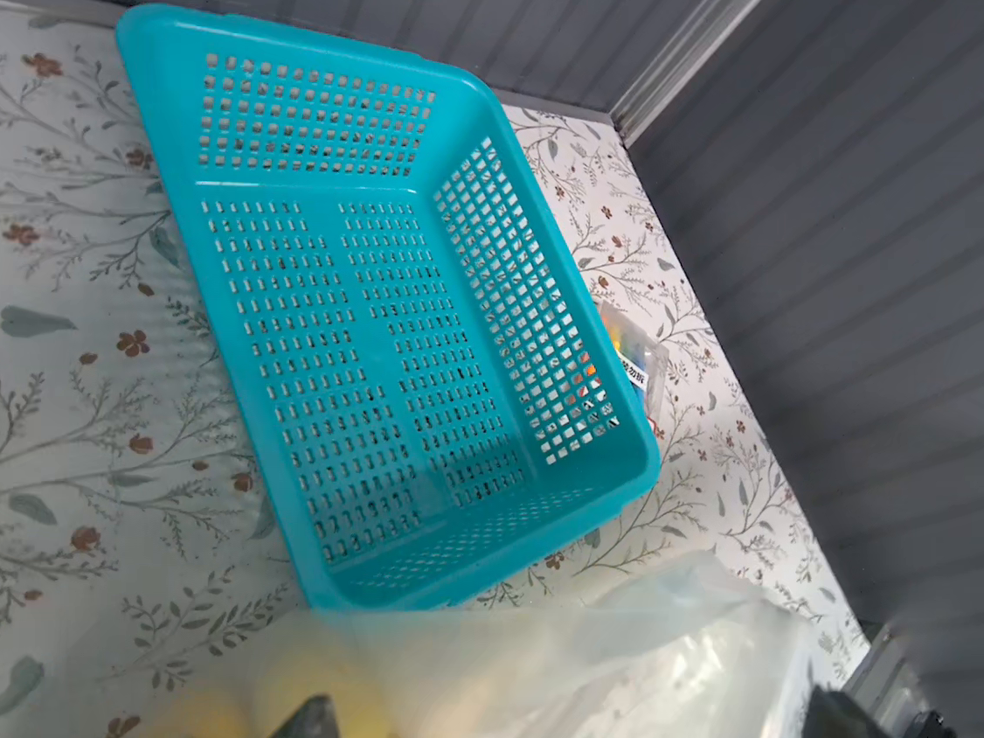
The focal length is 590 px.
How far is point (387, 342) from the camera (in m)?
0.457
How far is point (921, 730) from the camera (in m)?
0.657
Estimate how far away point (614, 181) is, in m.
0.755
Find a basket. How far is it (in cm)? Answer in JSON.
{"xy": [453, 439], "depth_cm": 45.8}
